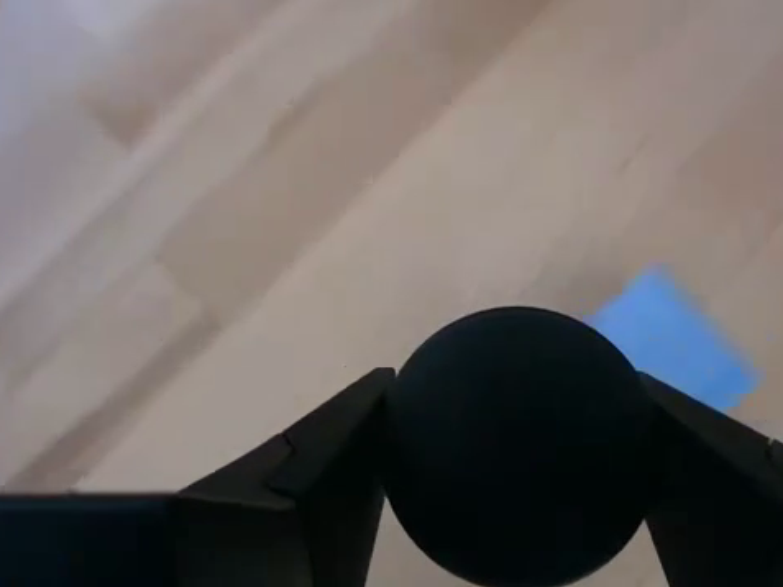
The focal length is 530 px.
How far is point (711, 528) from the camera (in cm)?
7.2
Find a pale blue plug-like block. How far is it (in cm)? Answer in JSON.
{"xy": [657, 327], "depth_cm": 19.0}
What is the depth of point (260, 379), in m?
0.217
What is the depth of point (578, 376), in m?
0.087
